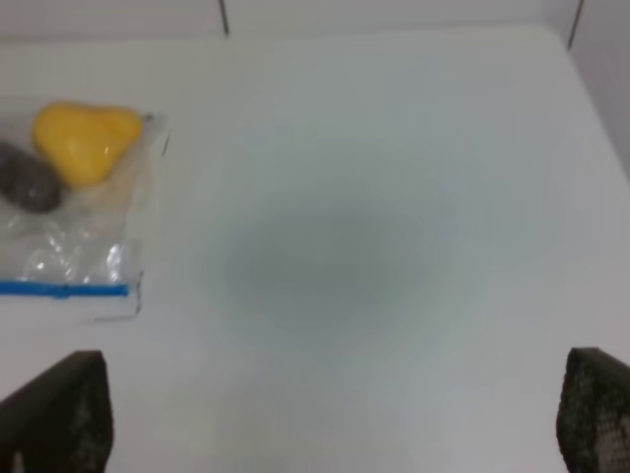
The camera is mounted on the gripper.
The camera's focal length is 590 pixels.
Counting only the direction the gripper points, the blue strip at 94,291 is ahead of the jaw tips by 30.0 cm.
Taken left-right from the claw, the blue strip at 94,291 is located 16.7 cm left.
